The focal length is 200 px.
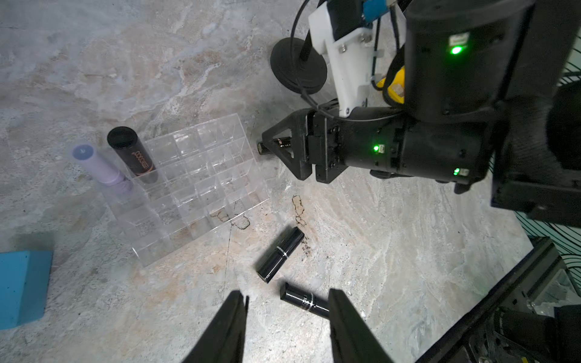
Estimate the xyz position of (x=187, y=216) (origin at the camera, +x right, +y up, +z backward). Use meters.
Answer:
(-0.124, -0.037, -0.253)

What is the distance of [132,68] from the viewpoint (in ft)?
0.941

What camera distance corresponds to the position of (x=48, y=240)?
20.6cm

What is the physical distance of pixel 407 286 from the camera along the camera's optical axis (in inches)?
12.90

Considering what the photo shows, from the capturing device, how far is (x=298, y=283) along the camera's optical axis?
27.4cm

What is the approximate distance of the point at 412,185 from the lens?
0.399m

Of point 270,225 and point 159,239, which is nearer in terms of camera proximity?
point 159,239

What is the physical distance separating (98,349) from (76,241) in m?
0.102

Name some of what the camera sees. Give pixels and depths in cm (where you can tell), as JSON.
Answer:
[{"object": "organizer", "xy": [201, 175]}, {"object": "table", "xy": [378, 235], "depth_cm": 33.8}, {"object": "lavender tube", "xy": [95, 163], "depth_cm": 15.5}]

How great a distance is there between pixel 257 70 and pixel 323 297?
0.357 m

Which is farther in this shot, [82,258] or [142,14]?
[142,14]

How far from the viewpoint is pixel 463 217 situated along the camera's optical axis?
1.376 ft

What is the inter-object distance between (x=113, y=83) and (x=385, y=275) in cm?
47.1

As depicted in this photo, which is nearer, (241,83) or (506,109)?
(506,109)

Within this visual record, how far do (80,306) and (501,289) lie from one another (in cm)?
65.0

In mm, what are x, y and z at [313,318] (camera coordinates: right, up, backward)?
(35, -164, -267)

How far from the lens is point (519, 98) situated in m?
0.124

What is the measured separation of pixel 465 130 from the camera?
0.148 meters
